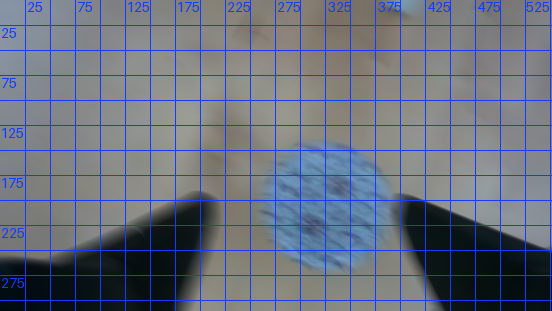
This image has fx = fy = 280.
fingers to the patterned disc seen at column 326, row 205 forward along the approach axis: 2 centimetres
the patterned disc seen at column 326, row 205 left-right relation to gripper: Right
